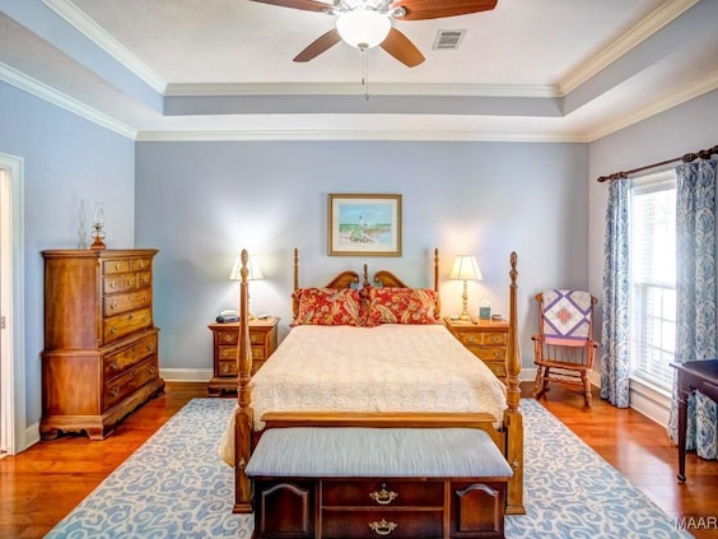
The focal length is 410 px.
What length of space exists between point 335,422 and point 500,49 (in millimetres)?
3149

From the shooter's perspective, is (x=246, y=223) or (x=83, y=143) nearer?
(x=83, y=143)

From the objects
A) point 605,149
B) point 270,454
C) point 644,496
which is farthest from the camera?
point 605,149

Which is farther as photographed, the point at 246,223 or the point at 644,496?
the point at 246,223

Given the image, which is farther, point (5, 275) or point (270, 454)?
point (5, 275)

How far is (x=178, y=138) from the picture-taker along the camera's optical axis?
4.76 metres

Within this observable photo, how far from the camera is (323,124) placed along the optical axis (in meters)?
4.50

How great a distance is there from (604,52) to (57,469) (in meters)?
5.36

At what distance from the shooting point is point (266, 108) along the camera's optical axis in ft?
13.6

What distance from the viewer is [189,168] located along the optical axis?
480 cm

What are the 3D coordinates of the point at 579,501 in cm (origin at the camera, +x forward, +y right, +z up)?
(261, 139, -146)

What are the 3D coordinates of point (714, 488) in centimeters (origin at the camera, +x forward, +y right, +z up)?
(279, 238, -147)

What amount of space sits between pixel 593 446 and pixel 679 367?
3.11 feet

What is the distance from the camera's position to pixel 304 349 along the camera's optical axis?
3288 millimetres

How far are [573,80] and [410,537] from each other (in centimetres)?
407

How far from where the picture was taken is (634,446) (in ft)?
11.1

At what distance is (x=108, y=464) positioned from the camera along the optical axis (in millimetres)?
3017

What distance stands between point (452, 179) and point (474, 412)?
3.04 metres

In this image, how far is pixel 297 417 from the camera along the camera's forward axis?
8.15 feet

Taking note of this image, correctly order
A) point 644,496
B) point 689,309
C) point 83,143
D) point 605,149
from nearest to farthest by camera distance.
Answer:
point 644,496, point 689,309, point 83,143, point 605,149

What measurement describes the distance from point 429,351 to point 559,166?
3075mm

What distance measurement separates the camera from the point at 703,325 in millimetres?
3182

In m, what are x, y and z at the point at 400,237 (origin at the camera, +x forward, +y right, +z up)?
(4.85, 0.49, 0.38)
